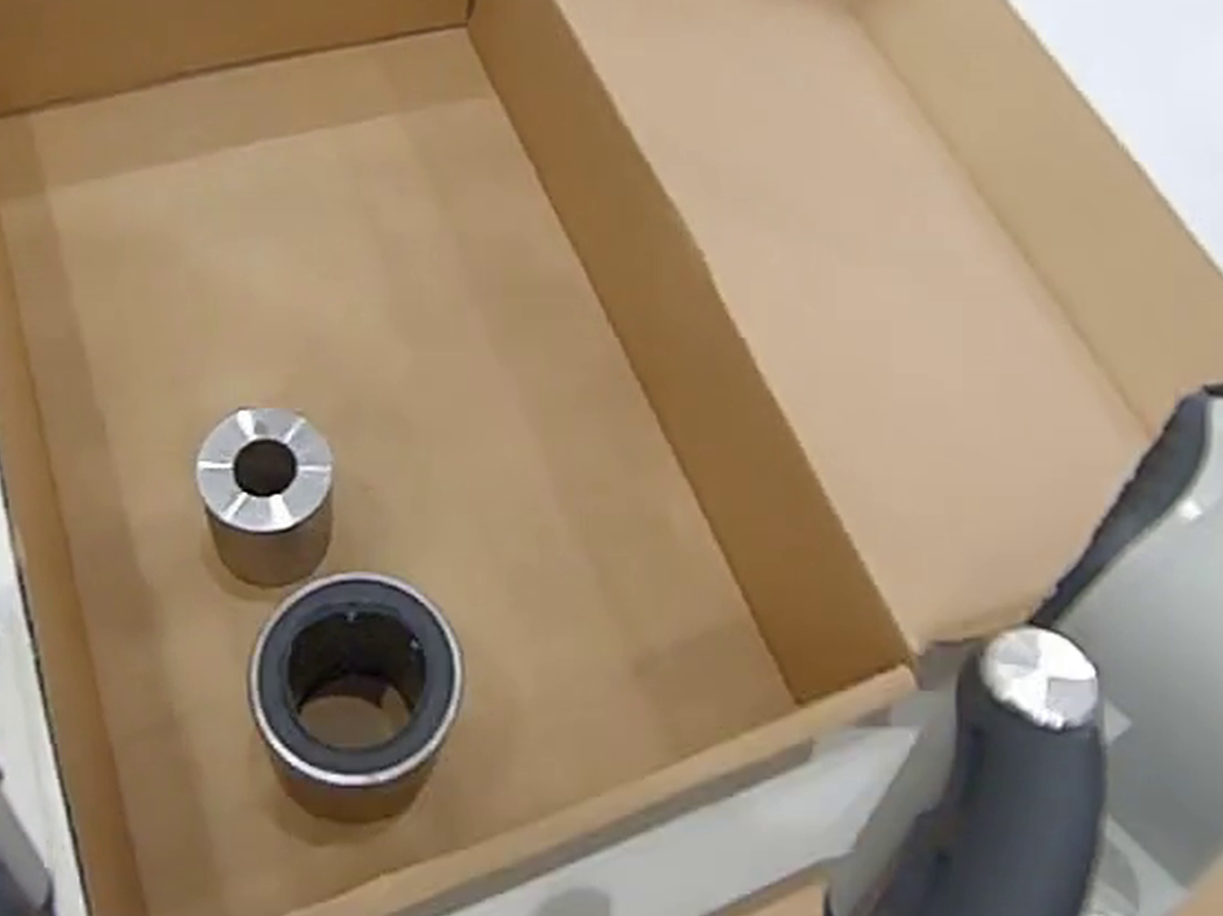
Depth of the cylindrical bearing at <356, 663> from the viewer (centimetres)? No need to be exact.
29 cm

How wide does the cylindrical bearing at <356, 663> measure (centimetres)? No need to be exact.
5 cm

